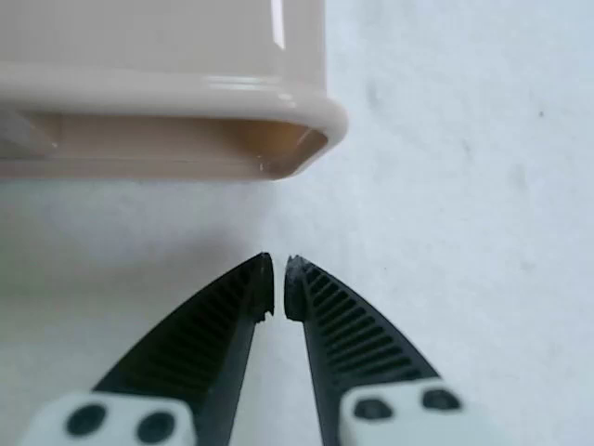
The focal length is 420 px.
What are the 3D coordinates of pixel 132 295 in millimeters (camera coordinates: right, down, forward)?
(-58, 28, 153)

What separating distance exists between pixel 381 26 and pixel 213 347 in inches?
5.98

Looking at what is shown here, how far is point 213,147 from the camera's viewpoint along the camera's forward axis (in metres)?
0.16

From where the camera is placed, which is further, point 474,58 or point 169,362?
point 474,58

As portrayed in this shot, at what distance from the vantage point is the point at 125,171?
152 mm

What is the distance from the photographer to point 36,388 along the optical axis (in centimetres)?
14.5

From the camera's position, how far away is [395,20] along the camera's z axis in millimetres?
185

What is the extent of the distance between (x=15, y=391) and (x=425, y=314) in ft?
0.51

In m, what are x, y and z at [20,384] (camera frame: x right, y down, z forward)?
(-0.093, 0.058, 0.145)

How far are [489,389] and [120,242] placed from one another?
0.540ft

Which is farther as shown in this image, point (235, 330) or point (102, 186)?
point (102, 186)

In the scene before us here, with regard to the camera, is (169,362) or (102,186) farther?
(102,186)

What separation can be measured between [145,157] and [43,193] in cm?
3.8

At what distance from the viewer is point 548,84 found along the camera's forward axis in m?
0.20

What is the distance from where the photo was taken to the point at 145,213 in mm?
157

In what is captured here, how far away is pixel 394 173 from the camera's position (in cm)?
18.0

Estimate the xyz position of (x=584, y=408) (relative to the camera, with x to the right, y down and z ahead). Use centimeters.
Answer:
(13.2, 8.7, 18.9)

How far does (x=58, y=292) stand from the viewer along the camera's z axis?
5.87 inches

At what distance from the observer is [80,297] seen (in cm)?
15.0

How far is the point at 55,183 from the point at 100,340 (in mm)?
58

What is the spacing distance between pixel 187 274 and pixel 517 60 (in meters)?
0.17
